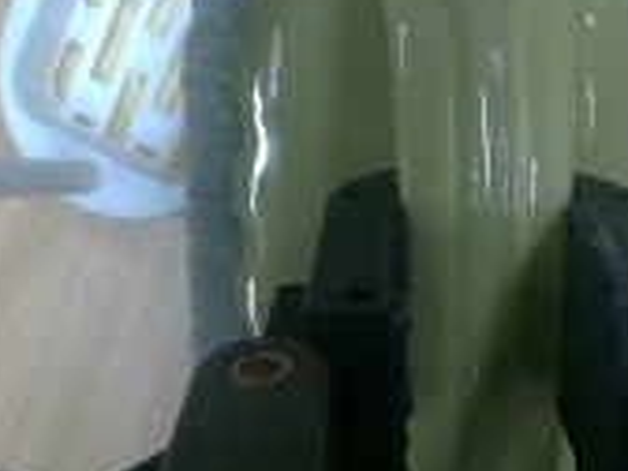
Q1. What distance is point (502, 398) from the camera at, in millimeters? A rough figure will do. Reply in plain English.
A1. Approximately 95 mm.

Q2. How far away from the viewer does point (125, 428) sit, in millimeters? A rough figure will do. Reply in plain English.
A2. That's 223 mm.

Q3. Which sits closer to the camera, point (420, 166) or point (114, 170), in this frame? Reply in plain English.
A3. Point (420, 166).

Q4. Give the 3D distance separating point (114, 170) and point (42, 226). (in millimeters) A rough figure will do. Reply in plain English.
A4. That's roughly 48 mm.

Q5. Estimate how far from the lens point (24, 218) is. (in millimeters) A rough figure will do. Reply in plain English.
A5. 226 mm or so.

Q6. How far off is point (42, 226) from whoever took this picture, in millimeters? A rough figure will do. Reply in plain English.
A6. The camera is 224 mm from point (42, 226).

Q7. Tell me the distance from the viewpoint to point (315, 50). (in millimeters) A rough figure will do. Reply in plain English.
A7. 111 mm from the camera.

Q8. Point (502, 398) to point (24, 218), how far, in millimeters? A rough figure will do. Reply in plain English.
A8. ~165 mm

